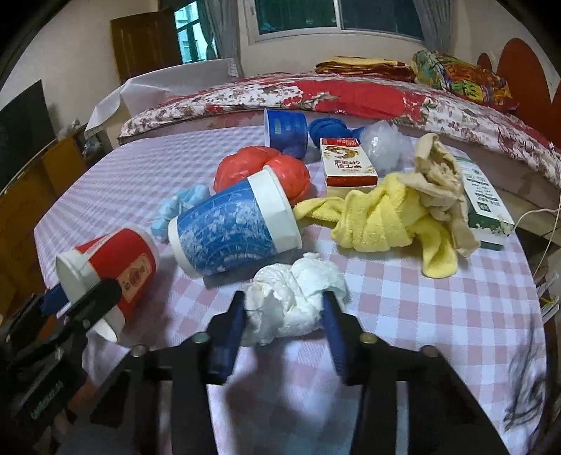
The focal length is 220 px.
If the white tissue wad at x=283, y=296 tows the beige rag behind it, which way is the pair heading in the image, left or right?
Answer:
Left
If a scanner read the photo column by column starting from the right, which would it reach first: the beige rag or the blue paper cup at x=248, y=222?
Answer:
The beige rag
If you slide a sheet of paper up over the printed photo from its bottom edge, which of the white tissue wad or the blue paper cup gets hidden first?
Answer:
The white tissue wad
